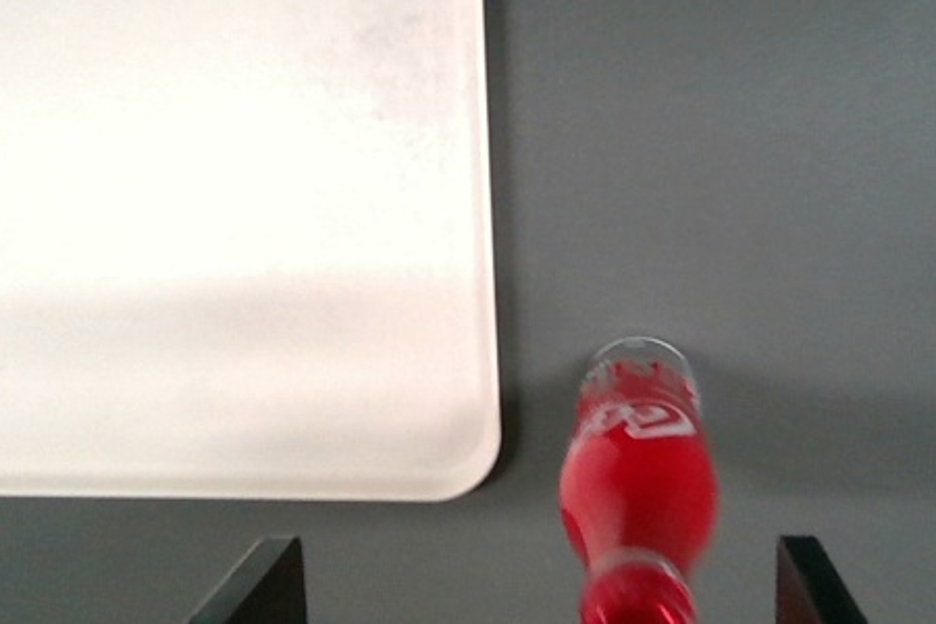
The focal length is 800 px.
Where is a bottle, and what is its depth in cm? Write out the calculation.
Location: (639, 500)
Edges: (562, 516), (714, 516)
Apparent size = 714 - 562 = 152 px
Actual size ≈ 4.6 cm
Depth = focal length × actual size / apparent size = 800 × 4.6 / 152 = 24.2 cm
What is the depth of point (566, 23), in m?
0.334
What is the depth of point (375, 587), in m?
0.383
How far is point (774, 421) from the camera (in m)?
0.359
